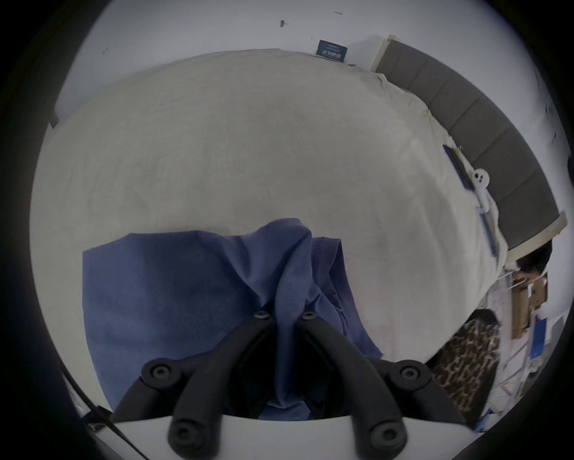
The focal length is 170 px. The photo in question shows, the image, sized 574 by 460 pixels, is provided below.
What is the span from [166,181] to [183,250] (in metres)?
0.090

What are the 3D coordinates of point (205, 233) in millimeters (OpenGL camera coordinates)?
(-68, -3, -131)

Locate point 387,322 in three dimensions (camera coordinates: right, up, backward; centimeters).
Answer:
(10.5, -9.7, -14.1)

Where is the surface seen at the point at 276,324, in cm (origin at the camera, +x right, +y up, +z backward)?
(-0.6, -5.3, -8.6)

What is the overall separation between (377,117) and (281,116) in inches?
9.17

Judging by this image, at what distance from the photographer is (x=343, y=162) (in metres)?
0.207

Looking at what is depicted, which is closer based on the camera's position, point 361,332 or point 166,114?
point 361,332

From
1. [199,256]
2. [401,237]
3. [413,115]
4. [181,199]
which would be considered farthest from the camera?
[413,115]

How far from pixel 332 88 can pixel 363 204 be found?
1.133 feet

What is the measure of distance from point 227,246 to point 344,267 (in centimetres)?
10.5

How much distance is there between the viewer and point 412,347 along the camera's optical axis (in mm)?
133

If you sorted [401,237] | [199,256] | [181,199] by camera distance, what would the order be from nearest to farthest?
1. [199,256]
2. [181,199]
3. [401,237]

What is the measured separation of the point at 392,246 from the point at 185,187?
0.239m

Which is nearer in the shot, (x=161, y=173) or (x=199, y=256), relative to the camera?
(x=199, y=256)

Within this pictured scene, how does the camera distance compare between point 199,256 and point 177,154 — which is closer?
point 199,256

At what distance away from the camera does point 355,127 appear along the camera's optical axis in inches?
9.88

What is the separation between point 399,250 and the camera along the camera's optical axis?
0.174 meters

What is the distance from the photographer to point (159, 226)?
0.134 metres

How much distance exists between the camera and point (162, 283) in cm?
11.2

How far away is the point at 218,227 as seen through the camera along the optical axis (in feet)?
0.483

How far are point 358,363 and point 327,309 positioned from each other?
8.1 centimetres

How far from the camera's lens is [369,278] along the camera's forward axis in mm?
155

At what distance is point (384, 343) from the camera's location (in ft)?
0.434
